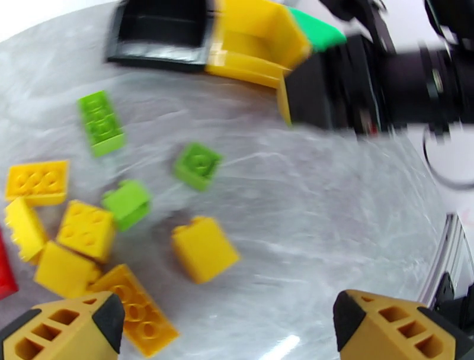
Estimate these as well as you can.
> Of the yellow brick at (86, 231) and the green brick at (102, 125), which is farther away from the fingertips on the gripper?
the green brick
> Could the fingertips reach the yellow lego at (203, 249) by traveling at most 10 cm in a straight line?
yes
